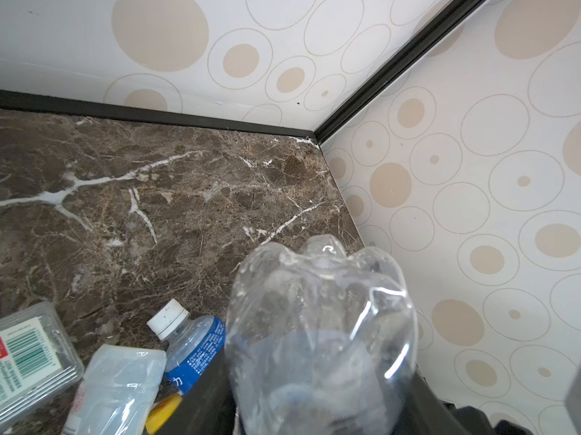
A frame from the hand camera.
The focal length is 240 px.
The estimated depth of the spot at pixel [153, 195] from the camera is 31.9 cm.
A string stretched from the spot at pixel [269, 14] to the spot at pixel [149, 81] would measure 18.7 cm.
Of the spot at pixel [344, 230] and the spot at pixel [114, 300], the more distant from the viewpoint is the spot at pixel [344, 230].
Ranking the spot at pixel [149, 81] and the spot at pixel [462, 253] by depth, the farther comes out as the spot at pixel [462, 253].
